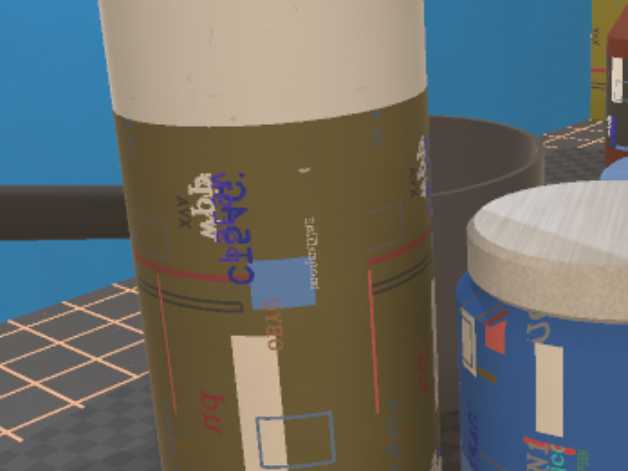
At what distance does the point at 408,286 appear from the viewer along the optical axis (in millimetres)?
294

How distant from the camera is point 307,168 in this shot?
10.54 inches

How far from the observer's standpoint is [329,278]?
27.8 cm

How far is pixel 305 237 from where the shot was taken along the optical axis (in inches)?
10.74

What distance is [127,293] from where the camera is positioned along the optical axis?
61.3cm

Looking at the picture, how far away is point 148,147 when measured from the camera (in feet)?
0.912

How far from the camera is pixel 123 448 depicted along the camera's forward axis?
43.6cm

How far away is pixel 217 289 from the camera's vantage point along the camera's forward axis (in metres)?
0.280
